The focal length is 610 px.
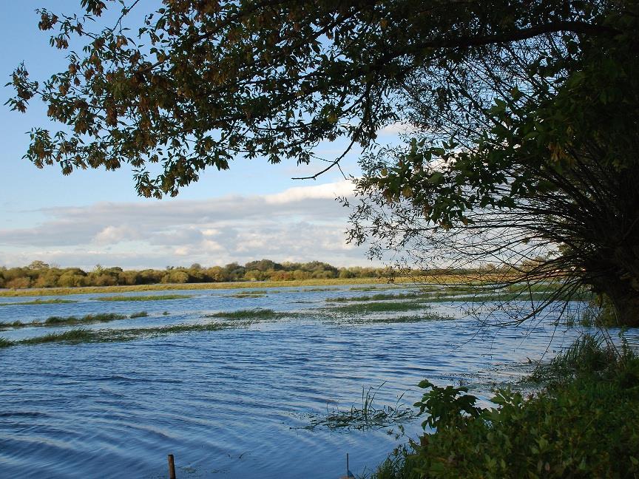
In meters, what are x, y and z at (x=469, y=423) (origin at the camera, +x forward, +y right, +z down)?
(5.38, 1.32, 1.63)

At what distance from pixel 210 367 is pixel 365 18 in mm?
13006

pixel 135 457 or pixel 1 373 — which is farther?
pixel 1 373

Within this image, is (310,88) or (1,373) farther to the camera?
(1,373)

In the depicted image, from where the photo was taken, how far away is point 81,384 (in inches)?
664

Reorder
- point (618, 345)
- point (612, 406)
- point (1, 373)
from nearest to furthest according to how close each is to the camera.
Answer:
point (612, 406), point (618, 345), point (1, 373)

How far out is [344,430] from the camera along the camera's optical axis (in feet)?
35.1

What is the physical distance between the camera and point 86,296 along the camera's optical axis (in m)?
77.9

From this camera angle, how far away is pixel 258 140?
9.56 m

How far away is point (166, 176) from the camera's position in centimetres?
909

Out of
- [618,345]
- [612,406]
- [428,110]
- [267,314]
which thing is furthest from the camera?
[267,314]

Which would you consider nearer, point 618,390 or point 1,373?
point 618,390

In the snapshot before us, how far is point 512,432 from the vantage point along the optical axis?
4370 millimetres

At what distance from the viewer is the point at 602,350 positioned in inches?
567

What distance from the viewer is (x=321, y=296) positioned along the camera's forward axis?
65.3 m

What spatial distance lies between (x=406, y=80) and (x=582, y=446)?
26.1ft

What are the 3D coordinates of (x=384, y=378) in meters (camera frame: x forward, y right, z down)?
(15.31, 1.65, 3.51)

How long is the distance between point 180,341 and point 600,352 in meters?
17.8

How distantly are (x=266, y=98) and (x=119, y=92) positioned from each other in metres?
2.40

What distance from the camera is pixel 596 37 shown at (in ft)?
21.8

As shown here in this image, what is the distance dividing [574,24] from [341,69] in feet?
9.62

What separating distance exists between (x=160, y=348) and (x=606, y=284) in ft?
58.5

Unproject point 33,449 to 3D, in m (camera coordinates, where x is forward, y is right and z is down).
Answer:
(10.77, -5.08, 3.73)
